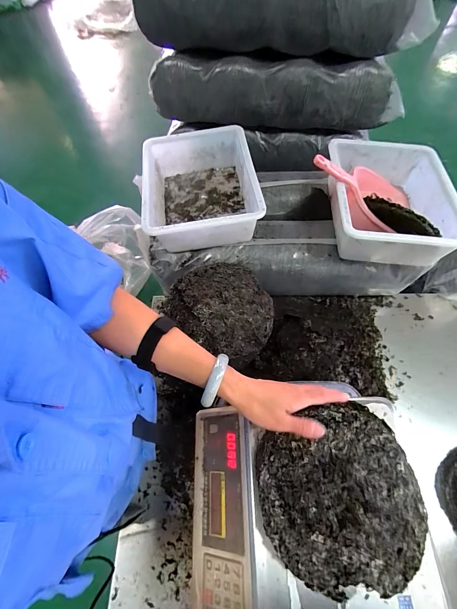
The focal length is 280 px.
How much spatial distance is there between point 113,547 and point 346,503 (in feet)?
1.717

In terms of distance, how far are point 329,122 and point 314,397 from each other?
3.448 feet

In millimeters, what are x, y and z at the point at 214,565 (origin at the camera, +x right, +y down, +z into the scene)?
(-20, 380, 406)

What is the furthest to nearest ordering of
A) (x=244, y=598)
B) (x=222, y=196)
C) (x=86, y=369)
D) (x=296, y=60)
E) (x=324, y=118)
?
(x=324, y=118) → (x=296, y=60) → (x=222, y=196) → (x=244, y=598) → (x=86, y=369)

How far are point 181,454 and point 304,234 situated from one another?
62.9 centimetres

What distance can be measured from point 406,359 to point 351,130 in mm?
857

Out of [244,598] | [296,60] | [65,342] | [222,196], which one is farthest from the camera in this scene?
[296,60]

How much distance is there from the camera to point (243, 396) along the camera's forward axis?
0.357 meters

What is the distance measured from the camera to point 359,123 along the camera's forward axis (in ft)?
3.333

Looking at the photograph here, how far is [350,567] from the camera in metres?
0.326

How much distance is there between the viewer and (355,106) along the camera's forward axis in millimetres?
971

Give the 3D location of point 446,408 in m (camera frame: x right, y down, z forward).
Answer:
(0.542, 0.260, 0.696)

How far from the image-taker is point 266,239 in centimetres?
72.3

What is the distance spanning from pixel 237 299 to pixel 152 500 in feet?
1.604

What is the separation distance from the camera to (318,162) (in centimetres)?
62.7

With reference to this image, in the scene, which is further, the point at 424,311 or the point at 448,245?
the point at 424,311

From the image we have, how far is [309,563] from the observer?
33.1cm

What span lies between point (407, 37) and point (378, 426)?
112.8 centimetres

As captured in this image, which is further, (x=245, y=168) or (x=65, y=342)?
(x=245, y=168)

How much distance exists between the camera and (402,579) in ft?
1.056

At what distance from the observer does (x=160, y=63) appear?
0.908m

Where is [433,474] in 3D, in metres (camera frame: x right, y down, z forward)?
(0.458, 0.379, 0.624)

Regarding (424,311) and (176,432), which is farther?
(424,311)
